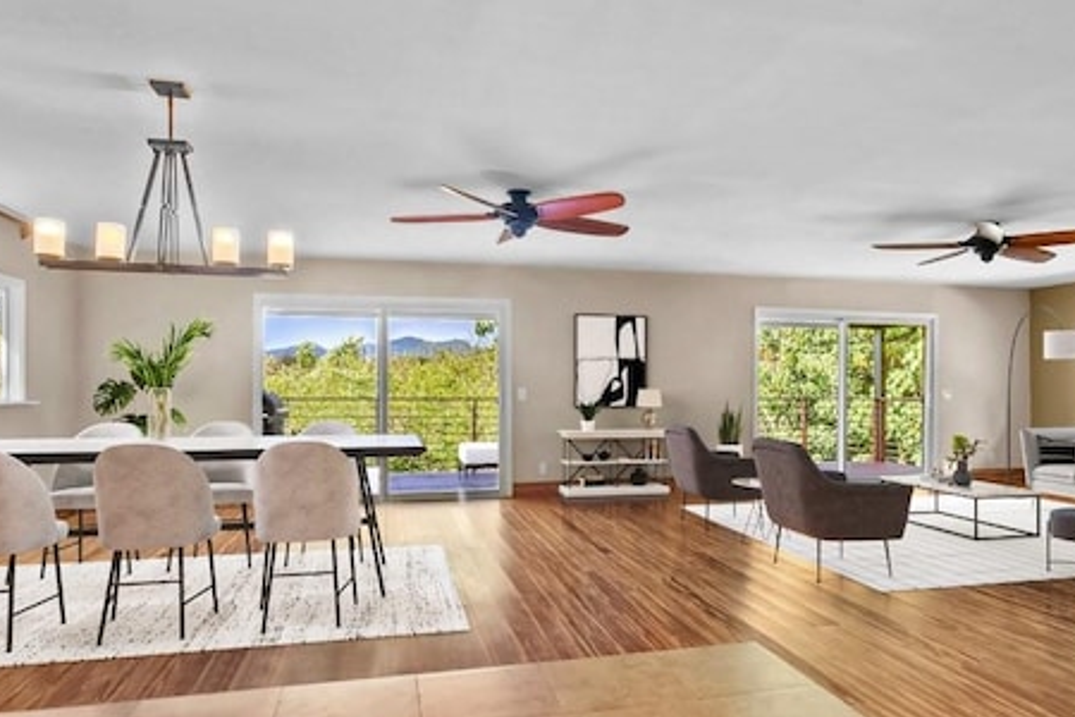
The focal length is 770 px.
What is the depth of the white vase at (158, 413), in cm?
475.8
